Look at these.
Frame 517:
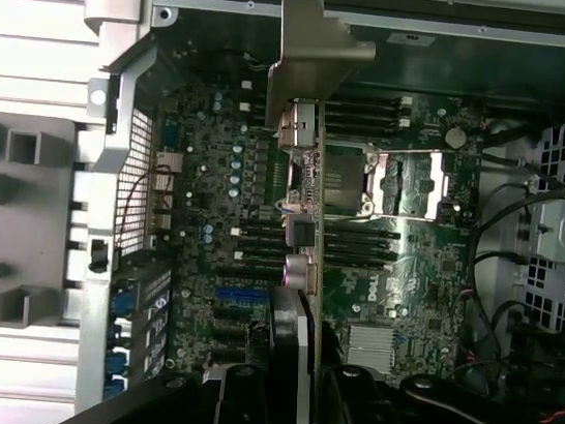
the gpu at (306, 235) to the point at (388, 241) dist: 262 mm
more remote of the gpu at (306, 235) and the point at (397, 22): the point at (397, 22)
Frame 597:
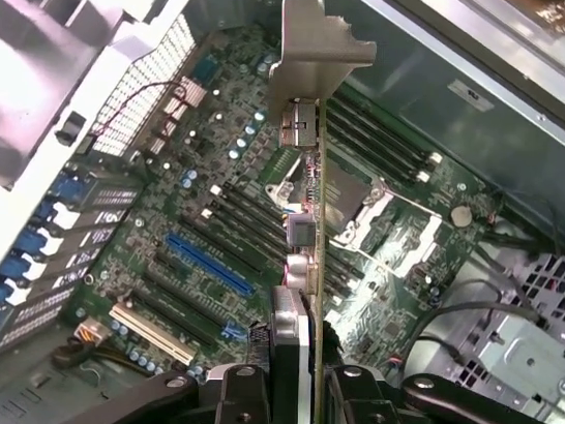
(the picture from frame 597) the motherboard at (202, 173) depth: 372 mm
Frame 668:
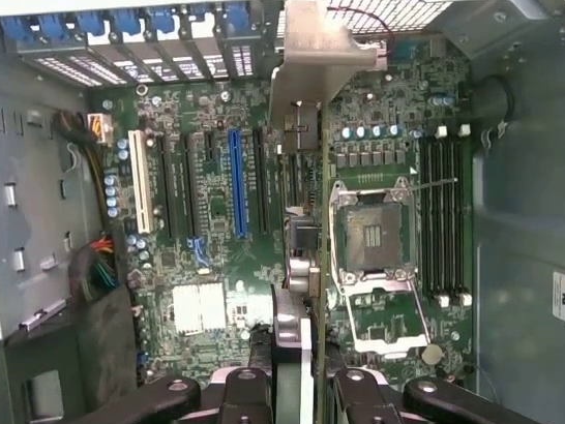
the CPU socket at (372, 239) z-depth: 363 mm
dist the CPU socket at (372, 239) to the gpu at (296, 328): 246 mm
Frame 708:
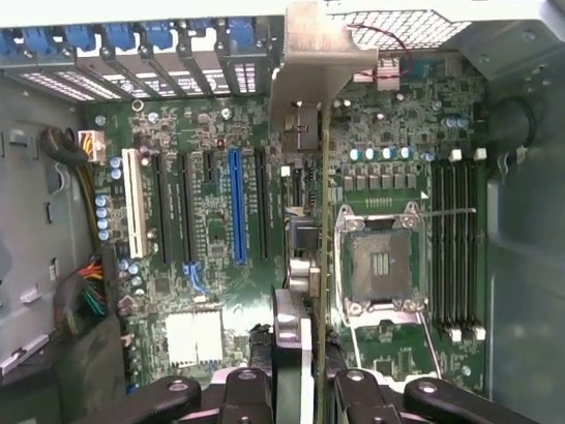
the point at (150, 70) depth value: 243 mm
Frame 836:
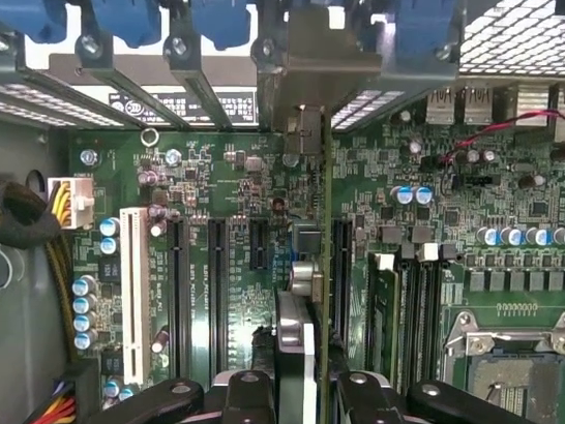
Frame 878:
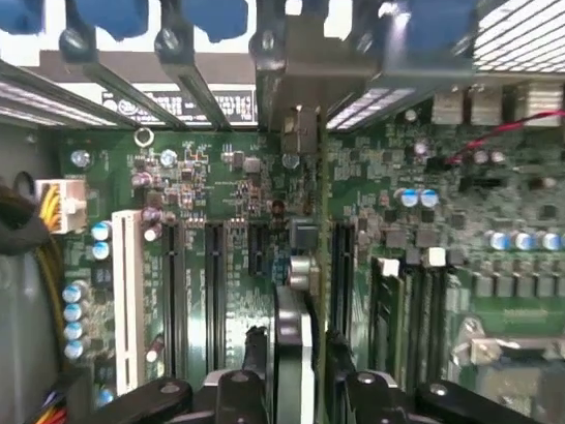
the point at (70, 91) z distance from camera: 114 mm
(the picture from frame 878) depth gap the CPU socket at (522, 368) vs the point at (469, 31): 124 mm
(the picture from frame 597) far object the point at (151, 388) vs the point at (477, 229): the point at (477, 229)
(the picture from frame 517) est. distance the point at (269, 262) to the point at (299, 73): 282 mm
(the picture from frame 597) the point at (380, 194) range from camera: 373 mm
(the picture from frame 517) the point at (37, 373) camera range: 400 mm
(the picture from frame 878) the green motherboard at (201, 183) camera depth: 194 mm
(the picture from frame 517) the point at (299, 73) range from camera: 119 mm
